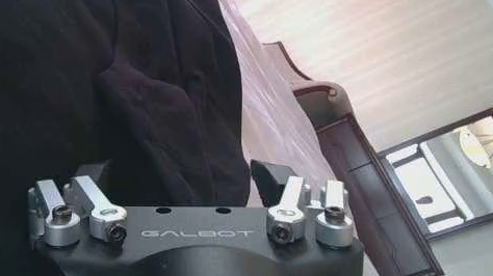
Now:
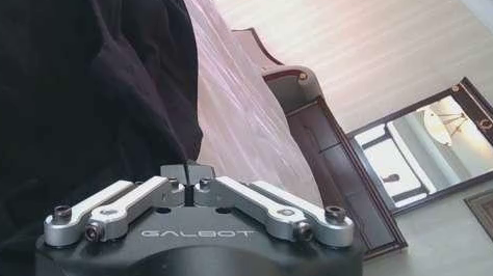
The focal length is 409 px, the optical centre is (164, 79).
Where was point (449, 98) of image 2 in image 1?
[489, 118]
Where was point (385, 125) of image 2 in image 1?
[418, 144]
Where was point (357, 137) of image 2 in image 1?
[388, 156]
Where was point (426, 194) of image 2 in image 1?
[463, 219]
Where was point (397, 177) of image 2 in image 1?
[430, 200]
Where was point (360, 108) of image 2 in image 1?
[392, 126]
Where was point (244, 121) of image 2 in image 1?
[283, 148]
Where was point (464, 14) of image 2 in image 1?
out of view
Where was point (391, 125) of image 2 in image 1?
[425, 144]
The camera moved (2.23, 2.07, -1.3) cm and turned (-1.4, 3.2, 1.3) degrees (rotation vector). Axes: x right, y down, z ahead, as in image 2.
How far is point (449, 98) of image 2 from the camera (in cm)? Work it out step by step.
In image 1: (489, 118)
Lens distortion: small
With the camera's turn undone = (489, 118) rotated by (1.4, -3.2, -1.3) degrees = (453, 100)
Shift in x = 453 − 449 = 4 px, too small to triangulate
Estimated depth ≈ 311.9 cm
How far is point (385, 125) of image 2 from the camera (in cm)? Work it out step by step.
In image 1: (418, 144)
Lens distortion: small
With the camera's turn undone = (418, 144) rotated by (1.4, -3.2, -1.3) degrees = (388, 127)
Shift in x = 388 − 385 = 3 px, too small to triangulate
Estimated depth ≈ 326.0 cm
